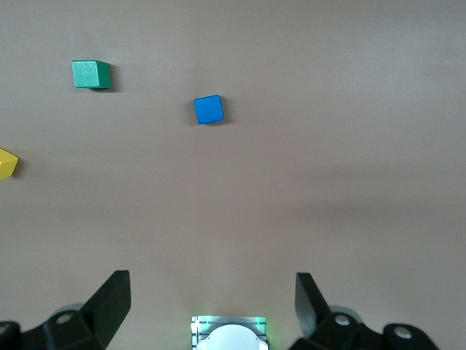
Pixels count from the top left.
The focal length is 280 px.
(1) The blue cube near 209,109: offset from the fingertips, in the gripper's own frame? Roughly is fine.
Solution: Left by 4 cm; up by 14 cm; forward by 40 cm.
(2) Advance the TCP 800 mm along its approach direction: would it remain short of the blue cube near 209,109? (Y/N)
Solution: N.
